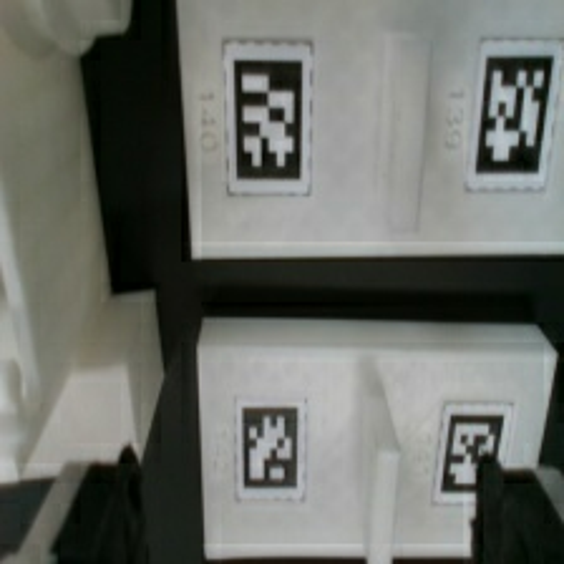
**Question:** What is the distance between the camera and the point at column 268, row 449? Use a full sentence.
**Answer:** The distance from the camera to the point at column 268, row 449 is 0.15 metres.

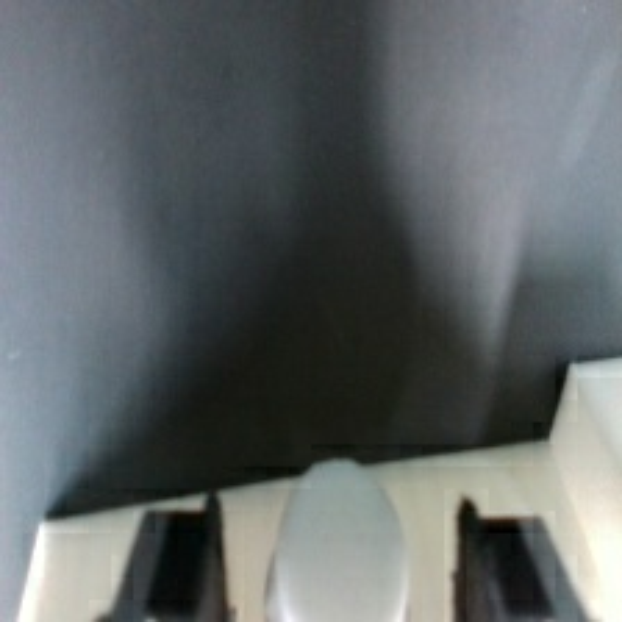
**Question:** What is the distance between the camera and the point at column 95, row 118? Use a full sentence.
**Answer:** The distance from the camera to the point at column 95, row 118 is 0.07 metres.

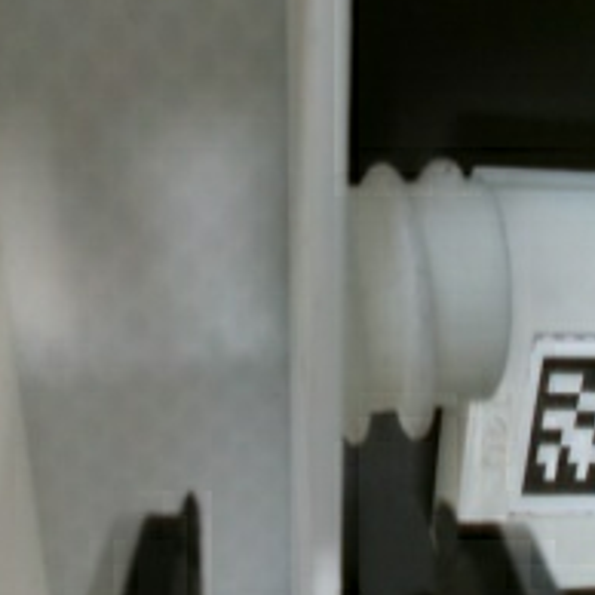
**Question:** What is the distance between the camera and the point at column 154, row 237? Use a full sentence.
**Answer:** The distance from the camera to the point at column 154, row 237 is 0.10 metres.

